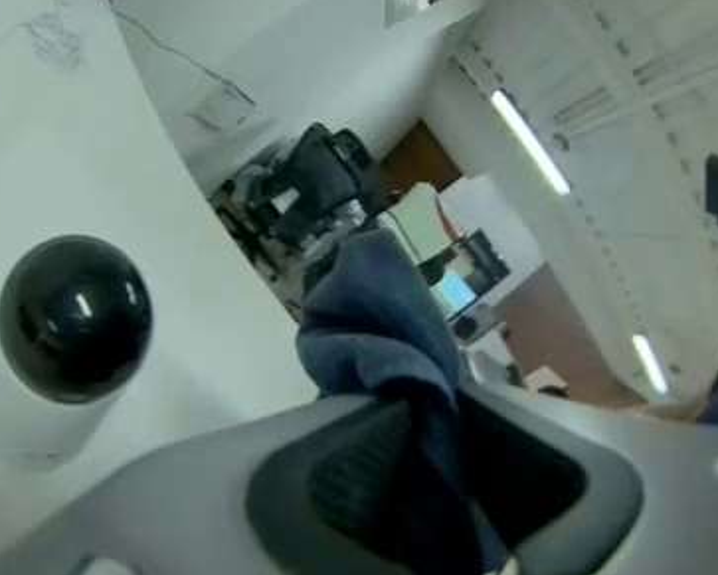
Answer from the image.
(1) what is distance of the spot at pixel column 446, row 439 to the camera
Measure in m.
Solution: 0.101 m.
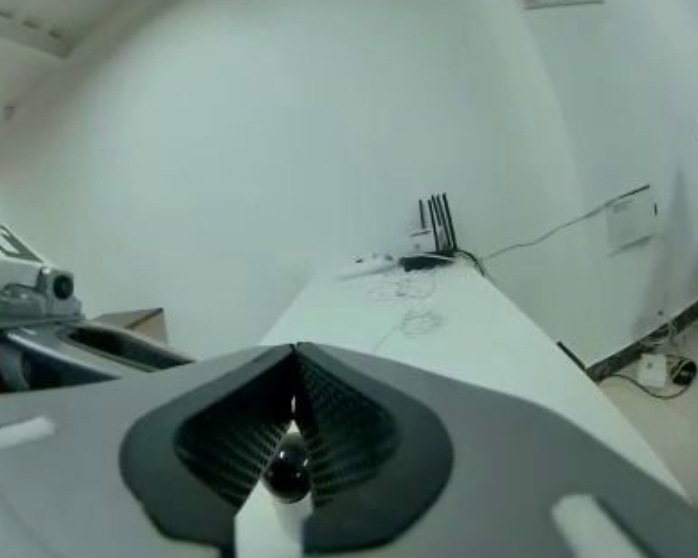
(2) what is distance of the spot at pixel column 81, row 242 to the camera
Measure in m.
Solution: 1.279 m.
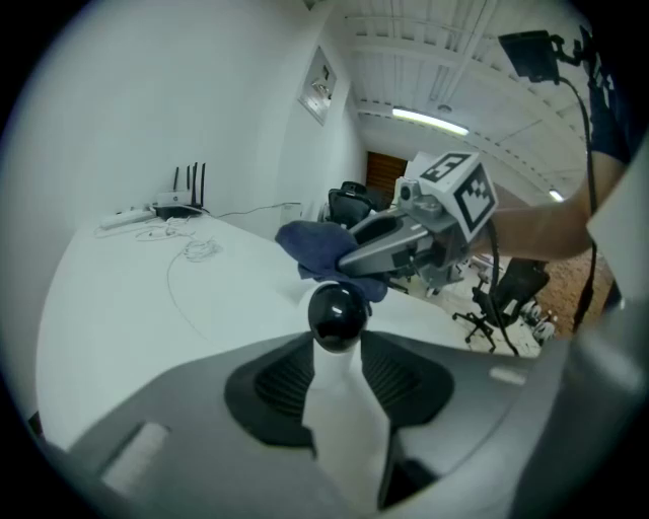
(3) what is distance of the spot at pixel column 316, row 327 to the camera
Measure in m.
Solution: 0.120 m.
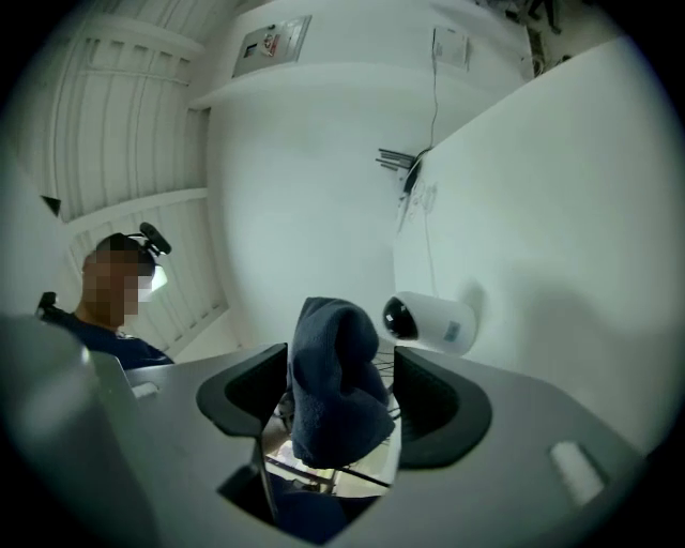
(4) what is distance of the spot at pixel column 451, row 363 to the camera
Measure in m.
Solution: 0.068 m.
